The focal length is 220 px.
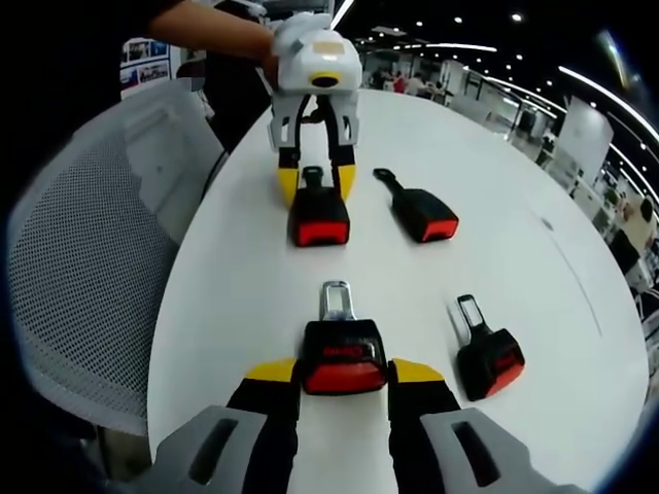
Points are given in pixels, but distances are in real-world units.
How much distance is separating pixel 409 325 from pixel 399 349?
0.022 metres

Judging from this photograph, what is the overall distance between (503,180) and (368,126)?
0.369 m

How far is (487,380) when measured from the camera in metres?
0.104

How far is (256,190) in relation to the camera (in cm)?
26.9

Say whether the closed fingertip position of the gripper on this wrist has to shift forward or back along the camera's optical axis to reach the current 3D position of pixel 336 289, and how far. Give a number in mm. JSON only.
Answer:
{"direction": "forward", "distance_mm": 51}

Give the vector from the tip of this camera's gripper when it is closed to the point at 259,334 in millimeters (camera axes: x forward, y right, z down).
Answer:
(23, -61, -2)

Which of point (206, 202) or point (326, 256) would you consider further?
point (206, 202)

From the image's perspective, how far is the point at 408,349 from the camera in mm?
148

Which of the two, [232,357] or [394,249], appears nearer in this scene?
[232,357]

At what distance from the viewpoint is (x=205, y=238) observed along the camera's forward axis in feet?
0.685

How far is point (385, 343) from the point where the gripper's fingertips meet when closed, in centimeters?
4.1

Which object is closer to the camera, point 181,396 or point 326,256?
point 181,396

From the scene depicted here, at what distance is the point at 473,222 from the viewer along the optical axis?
25.6 cm

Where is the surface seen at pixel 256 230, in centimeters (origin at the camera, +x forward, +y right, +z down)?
(21.9, -8.4, -2.7)

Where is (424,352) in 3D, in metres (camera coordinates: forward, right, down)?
(0.146, 0.067, 0.074)

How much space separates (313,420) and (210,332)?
101 millimetres

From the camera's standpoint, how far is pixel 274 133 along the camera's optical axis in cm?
19.3

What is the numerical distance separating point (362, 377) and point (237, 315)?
10.8 centimetres

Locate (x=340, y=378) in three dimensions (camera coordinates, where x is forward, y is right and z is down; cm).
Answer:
(10.5, 0.2, 6.6)

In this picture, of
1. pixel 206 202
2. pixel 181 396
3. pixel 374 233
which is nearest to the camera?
pixel 181 396

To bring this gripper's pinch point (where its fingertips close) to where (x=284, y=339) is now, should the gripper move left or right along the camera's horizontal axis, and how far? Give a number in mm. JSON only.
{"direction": "left", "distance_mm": 42}

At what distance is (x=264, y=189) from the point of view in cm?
27.0

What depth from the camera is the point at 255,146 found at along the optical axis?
375mm

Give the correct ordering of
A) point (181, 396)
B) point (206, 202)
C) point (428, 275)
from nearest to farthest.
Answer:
1. point (181, 396)
2. point (428, 275)
3. point (206, 202)

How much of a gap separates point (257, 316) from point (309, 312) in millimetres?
41

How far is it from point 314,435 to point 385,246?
6.99 inches

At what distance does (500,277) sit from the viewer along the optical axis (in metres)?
0.197
